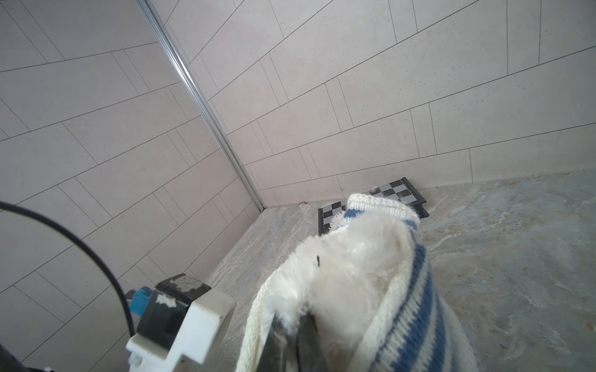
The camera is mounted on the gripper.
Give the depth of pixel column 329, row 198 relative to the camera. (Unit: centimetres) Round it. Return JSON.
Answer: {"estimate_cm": 76}
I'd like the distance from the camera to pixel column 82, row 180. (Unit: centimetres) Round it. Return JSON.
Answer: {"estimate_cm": 56}
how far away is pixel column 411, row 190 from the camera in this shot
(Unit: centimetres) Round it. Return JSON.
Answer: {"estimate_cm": 50}
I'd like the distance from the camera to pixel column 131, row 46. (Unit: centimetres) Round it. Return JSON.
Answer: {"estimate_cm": 67}
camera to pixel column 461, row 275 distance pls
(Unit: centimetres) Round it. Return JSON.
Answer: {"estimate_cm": 34}
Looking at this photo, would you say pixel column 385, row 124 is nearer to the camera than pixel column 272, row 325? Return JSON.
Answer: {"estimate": false}
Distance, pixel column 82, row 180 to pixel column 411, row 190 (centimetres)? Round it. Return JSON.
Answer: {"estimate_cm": 85}
